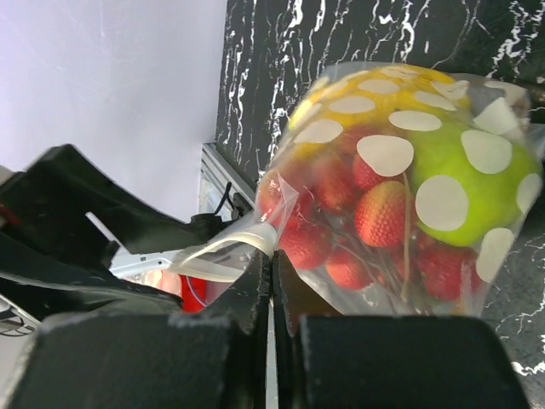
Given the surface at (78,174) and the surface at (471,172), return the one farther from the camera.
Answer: That would be the surface at (78,174).
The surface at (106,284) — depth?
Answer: That's 0.198 m.
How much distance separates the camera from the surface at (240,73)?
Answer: Close to 0.619 m.
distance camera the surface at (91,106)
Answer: Maybe 0.663 m.
